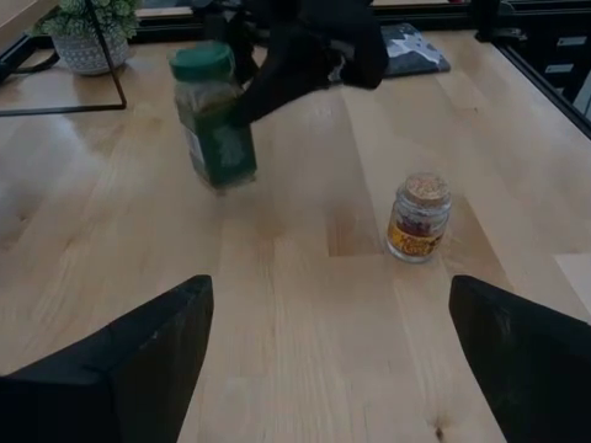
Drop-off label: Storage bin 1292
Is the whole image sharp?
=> No, the image is soft, and the object held at the top is blurred.
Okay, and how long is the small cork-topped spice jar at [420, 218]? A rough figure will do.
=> 65 millimeters
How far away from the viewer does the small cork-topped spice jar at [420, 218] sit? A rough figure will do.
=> 273 millimeters
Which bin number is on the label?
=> Bin 1292
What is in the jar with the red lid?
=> No jar here has a red lid; one has a green lid and the other a cork stopper.
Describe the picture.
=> A black gripper holds a green-lidded jar above a wooden table where a small cork-topped jar stands, with a potted plant at the back and two dark gripper fingers in the foreground.
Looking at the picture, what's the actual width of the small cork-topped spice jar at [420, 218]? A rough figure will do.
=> 40 millimeters
